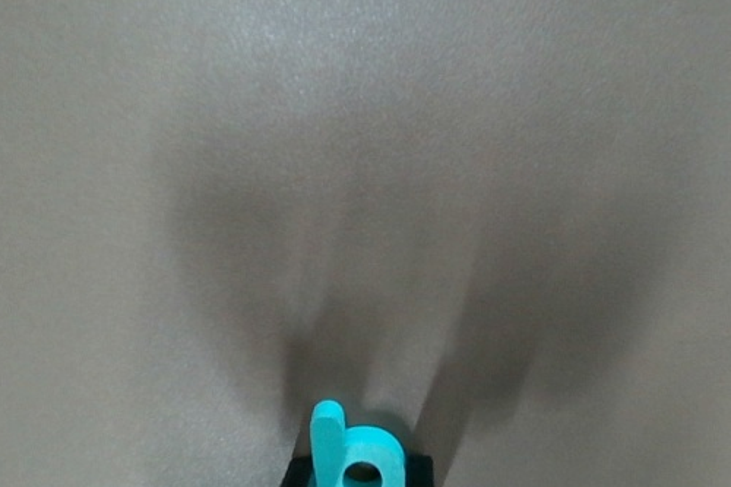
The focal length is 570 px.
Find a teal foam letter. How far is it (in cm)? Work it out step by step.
Location: (338, 448)
Edges: (313, 460), (403, 457)
Size in pixels = √((403 − 313)² + (460 − 457)²) = 90 px
Real size ≈ 2.4 cm
Distance from the camera = focal length × real size ÷ size in pixels = 570 × 2.4 ÷ 90 = 15.2 cm
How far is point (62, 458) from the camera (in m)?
0.15
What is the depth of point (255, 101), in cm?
13.0
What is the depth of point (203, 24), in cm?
12.5
